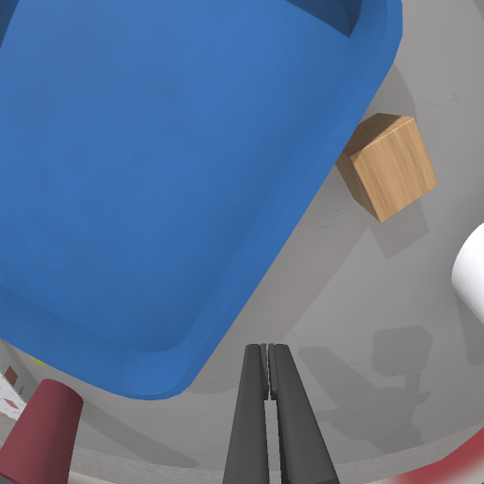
- For alignment with the block, what lateral step should the arm take?
Options: left by 0.043 m | right by 0.043 m
- right by 0.043 m
- The tray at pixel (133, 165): lateral and vertical shift needed to align the TCP?
Options: right by 0.059 m, then up by 0.076 m | left by 0.059 m, then down by 0.076 m | right by 0.059 m, then down by 0.076 m | left by 0.059 m, then up by 0.076 m
- left by 0.059 m, then up by 0.076 m
- Is the cup at pixel (42, 438) left or right of the robot hand?
Options: left | right
- left
- According to the camera on the gripper, do we move up or down to point at the block?
Options: down | up
- up
